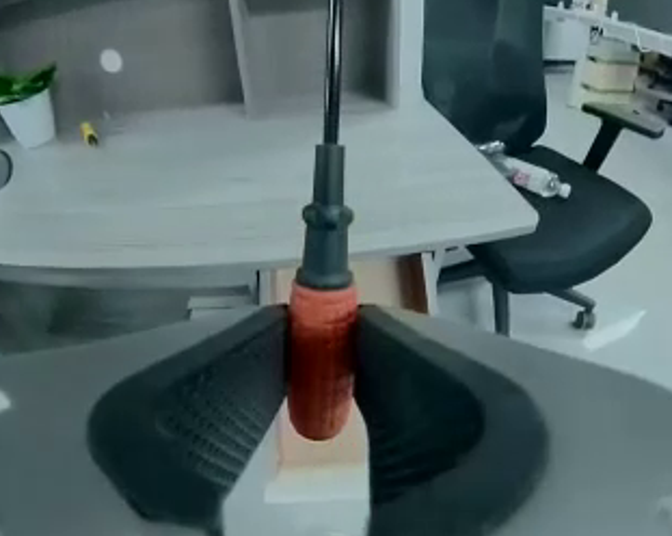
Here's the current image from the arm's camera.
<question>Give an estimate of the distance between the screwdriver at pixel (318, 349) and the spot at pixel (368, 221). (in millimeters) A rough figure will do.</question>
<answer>Going straight from the screwdriver at pixel (318, 349) to the spot at pixel (368, 221) covers 222 millimetres.</answer>
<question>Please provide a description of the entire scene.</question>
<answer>In the foreground, two dark gripper fingers hold an object with a red and dark grey handle, from which a thin dark shaft extends upward. Behind it stands a light grey desk bearing a green plant in a white pot and a small yellow and black item. To the right is a black office chair with a clear plastic bottle lying on its seat, and further furniture is visible in the background.</answer>
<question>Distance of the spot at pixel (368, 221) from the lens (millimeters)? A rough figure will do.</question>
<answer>The distance between the camera and the spot at pixel (368, 221) comes out to 325 millimetres.</answer>
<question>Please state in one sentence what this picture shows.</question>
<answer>The picture shows a gripper with dark, ridged fingers holding an object with a red and dark grey handle and a thin dark shaft, in front of a desk in an office.</answer>
